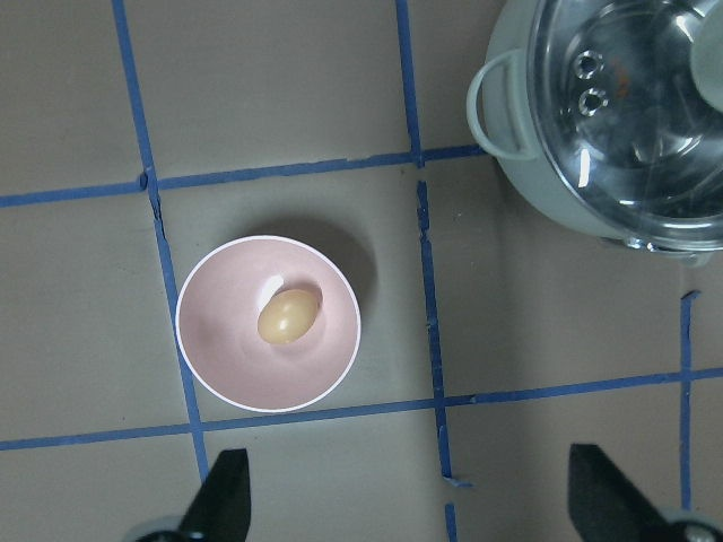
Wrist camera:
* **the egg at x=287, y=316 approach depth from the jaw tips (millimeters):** 290
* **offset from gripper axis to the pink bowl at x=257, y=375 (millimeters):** 112 left / 70 down
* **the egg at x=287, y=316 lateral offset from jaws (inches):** 3 left
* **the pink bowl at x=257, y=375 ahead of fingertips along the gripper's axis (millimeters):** 307
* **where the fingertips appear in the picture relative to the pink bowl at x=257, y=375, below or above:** below
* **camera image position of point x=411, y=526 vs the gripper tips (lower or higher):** lower
